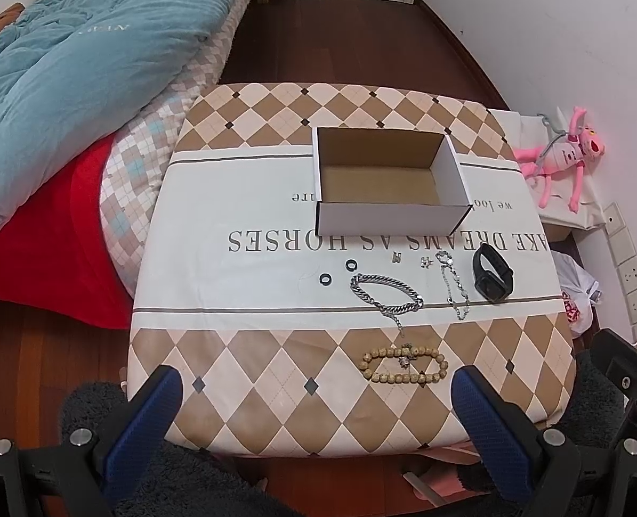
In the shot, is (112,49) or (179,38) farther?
(179,38)

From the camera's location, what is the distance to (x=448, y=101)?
54.2 cm

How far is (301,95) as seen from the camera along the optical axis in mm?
521

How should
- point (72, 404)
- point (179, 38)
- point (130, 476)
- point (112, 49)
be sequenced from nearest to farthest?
point (130, 476), point (72, 404), point (112, 49), point (179, 38)

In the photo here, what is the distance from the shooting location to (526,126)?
875mm

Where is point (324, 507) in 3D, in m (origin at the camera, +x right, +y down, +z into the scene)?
(0.016, 0.577, 0.599)

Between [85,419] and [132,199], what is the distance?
29.6 centimetres

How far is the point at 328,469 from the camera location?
643mm

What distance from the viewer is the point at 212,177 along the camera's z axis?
0.44 meters

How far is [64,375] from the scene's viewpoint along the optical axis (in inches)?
27.26

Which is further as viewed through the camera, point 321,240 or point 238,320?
point 321,240

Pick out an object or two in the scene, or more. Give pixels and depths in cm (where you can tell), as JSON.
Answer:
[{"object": "thick silver chain bracelet", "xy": [387, 293]}, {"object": "empty open cardboard box", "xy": [387, 182], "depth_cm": 44.0}, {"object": "cloth-covered table", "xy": [259, 294], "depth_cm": 36.4}, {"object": "black smart band", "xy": [492, 276]}, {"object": "thin silver bracelet", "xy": [454, 286]}, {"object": "blue quilt", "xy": [62, 71]}]

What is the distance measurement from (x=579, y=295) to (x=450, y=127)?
1.928ft

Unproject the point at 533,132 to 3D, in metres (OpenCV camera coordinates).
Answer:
(0.721, -0.431, 0.870)

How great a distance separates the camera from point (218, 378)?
0.32m

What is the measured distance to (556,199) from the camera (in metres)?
0.78

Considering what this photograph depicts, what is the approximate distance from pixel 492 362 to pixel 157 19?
0.74 metres

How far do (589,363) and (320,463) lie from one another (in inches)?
23.49
